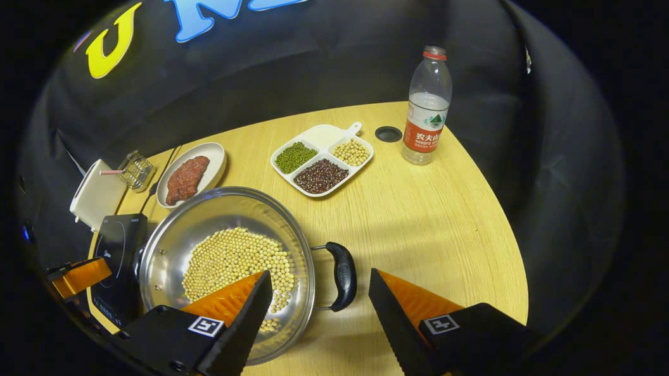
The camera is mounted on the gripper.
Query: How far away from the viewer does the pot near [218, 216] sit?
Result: 11.2 inches
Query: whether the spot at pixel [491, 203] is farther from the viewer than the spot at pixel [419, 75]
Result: yes
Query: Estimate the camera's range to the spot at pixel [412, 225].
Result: 10.4 inches
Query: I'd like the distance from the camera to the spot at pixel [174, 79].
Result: 13.3 inches
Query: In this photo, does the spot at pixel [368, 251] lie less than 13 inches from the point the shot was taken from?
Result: yes
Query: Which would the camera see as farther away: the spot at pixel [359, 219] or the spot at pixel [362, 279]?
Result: the spot at pixel [359, 219]
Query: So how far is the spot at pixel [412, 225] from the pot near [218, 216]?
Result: 11.6 inches
